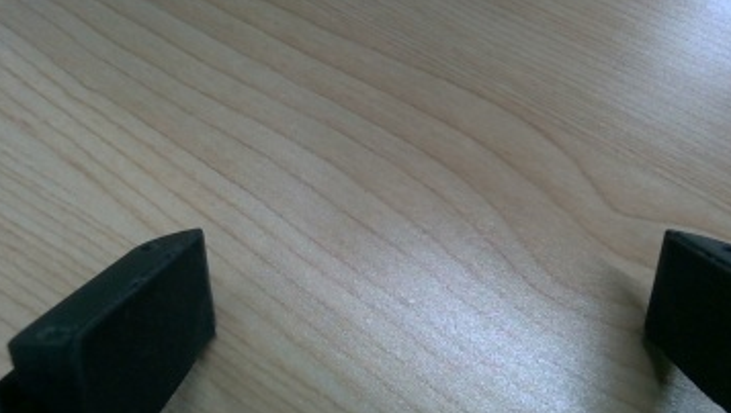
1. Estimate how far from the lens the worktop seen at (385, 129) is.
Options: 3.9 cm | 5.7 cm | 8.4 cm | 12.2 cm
12.2 cm
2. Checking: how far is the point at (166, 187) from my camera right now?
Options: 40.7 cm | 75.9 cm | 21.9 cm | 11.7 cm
11.7 cm
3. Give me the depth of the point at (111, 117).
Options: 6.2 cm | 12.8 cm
12.8 cm
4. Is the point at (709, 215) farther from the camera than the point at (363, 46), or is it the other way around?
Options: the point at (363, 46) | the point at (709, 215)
the point at (363, 46)
